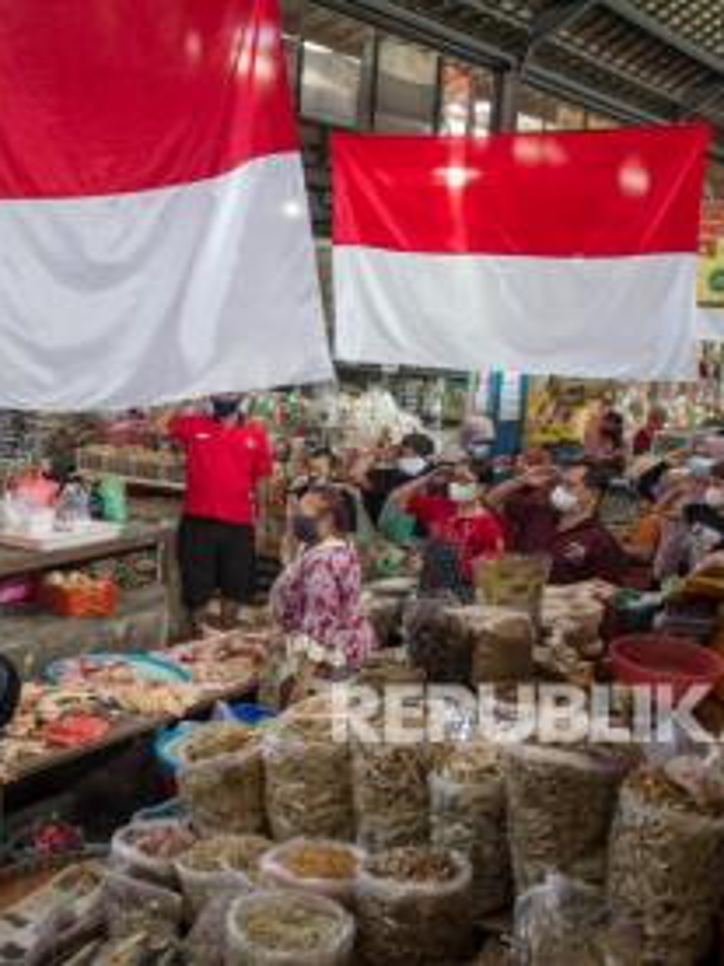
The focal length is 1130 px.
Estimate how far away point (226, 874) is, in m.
2.975
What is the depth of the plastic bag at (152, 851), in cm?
321.4
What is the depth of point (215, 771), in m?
3.221
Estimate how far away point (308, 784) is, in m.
3.096
